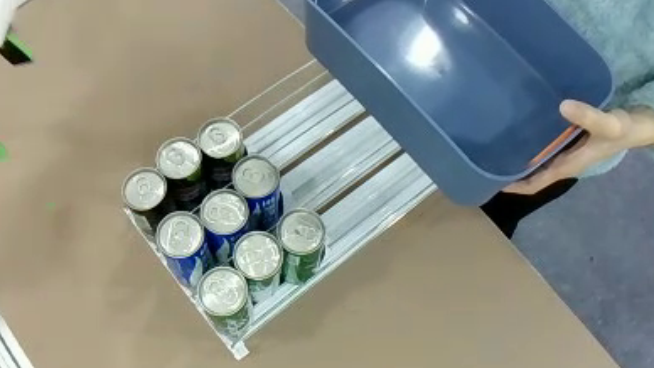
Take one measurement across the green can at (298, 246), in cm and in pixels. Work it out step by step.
True span ≈ 4.4 cm
Opposite edges: (282, 246), (324, 246)
Span in the image = 324 - 282 = 42 px
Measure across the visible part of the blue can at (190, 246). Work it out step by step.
True span ≈ 4.6 cm
Opposite edges: (166, 259), (205, 239)
Span in the image = sqrt((205 - 166)^2 + (259 - 239)^2) = 44 px
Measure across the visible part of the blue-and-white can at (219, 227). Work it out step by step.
True span ≈ 4.4 cm
Opposite edges: (204, 227), (246, 227)
Span in the image = 246 - 204 = 42 px
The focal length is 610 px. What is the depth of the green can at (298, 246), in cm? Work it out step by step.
Depth = focal length * true span / span in the image = 610 * 4.4 / 42 = 63.9 cm
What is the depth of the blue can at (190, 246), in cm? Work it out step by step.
Depth = focal length * true span / span in the image = 610 * 4.6 / 44 = 63.8 cm
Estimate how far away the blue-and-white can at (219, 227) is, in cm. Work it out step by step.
Depth = focal length * true span / span in the image = 610 * 4.4 / 42 = 63.9 cm
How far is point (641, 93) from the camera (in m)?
0.585
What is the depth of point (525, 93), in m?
0.618
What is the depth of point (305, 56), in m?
0.864
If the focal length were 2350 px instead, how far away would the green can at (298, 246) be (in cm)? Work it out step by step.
Depth = focal length * true span / span in the image = 2350 * 4.4 / 42 = 246.2 cm
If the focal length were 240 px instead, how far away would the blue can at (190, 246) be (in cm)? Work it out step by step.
Depth = focal length * true span / span in the image = 240 * 4.6 / 44 = 25.1 cm
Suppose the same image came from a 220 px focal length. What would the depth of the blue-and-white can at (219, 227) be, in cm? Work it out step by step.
Depth = focal length * true span / span in the image = 220 * 4.4 / 42 = 23.0 cm
